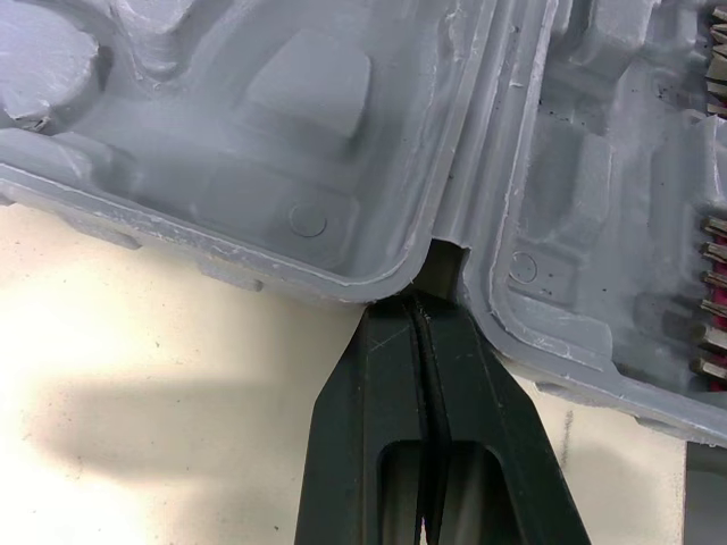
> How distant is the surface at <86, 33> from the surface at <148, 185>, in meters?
0.039 m
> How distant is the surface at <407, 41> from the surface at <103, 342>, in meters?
0.108 m
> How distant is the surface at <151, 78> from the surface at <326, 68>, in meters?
0.040 m
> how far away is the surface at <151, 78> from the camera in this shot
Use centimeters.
10.0 cm
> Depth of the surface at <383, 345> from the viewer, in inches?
2.8 in
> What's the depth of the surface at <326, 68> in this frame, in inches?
4.3 in
